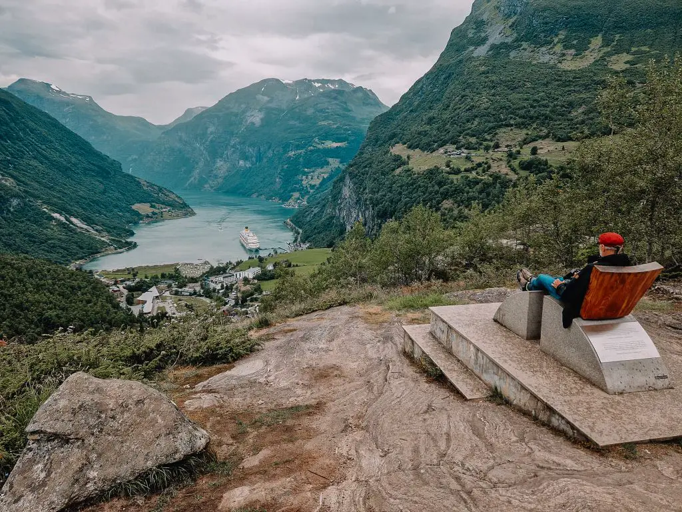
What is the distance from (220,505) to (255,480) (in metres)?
0.48

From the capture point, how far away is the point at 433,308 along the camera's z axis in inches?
324

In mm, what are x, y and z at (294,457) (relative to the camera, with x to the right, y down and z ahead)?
(-586, 2514, 4504)

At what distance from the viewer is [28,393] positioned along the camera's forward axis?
539cm

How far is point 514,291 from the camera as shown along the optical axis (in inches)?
518

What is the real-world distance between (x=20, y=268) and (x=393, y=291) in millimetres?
65063

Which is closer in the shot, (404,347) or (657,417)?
(657,417)

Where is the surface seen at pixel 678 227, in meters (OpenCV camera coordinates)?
(10.30, -0.88, 11.02)

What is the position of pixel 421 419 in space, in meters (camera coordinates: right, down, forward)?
(1.18, 2.40, 5.29)

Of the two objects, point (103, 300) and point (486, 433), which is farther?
point (103, 300)

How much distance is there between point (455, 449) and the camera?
14.5 ft

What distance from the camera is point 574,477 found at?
3615 millimetres

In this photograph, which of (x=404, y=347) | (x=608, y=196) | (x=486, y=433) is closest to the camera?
(x=486, y=433)

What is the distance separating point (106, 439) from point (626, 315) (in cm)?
699

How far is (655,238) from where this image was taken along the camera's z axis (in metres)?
11.7

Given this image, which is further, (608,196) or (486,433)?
(608,196)

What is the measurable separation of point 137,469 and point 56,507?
2.32 feet

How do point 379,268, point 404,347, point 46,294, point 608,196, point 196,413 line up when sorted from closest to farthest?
point 196,413, point 404,347, point 608,196, point 379,268, point 46,294

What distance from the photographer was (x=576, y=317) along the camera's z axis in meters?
5.31

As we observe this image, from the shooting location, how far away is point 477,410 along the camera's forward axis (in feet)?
17.3

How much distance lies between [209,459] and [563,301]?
5367 mm

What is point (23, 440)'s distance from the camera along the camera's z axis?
4328 millimetres

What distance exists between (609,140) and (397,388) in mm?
13591
